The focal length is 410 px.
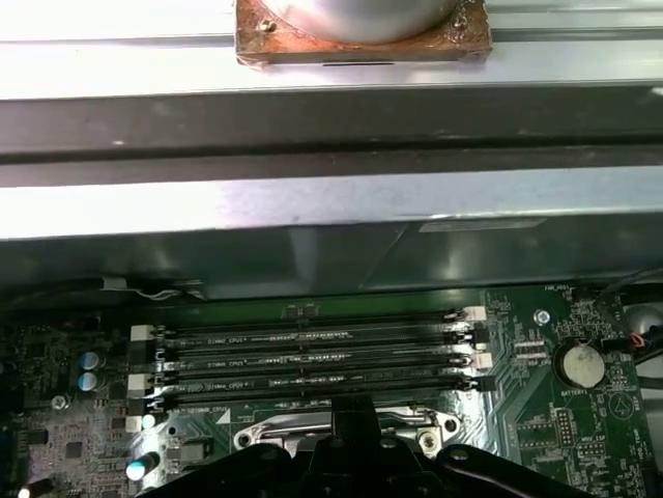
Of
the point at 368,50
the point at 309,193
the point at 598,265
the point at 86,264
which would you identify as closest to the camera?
the point at 309,193

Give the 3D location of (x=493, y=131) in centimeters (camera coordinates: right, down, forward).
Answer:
(2.2, -1.6, 5.5)

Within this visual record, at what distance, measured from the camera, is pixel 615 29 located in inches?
10.40

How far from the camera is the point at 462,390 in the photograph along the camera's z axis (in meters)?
0.187

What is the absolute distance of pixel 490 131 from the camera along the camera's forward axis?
0.055 meters

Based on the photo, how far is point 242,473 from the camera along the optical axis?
97 millimetres

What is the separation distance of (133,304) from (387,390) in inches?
4.91

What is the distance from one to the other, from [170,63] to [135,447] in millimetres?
211

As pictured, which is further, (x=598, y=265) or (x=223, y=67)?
(x=223, y=67)

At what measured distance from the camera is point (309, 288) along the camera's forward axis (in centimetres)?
18.1

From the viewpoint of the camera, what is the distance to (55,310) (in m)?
0.191

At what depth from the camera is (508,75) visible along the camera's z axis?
0.834ft

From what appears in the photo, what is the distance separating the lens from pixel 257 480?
0.097m

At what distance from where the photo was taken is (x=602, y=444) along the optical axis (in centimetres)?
19.1

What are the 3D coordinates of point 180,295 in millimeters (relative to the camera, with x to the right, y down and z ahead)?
(-67, 19, 185)

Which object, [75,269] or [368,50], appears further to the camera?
[368,50]

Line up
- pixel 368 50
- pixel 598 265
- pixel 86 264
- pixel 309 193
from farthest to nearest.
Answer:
1. pixel 368 50
2. pixel 598 265
3. pixel 86 264
4. pixel 309 193

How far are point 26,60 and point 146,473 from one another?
0.785 feet

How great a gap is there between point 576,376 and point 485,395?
4.4 centimetres

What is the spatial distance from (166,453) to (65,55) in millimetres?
232

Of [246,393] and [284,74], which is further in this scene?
[284,74]

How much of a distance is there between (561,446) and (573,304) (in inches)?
2.66

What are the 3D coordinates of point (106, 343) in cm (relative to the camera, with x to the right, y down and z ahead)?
(-10.4, 4.2, 19.0)
